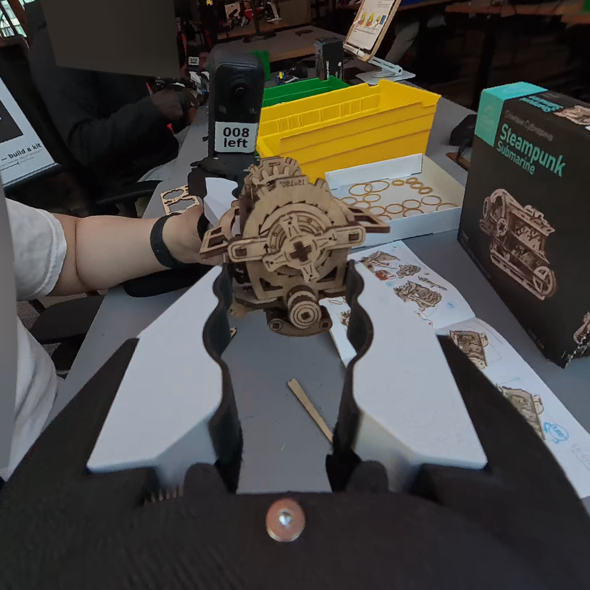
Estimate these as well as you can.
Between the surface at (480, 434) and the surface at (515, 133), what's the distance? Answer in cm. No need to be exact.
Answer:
30
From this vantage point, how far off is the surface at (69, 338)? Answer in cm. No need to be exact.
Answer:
54
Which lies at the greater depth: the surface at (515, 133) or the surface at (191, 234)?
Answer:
surface at (191, 234)
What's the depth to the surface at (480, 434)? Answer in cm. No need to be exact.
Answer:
7
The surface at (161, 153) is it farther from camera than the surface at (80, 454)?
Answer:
yes
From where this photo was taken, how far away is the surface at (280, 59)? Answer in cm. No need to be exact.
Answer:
163
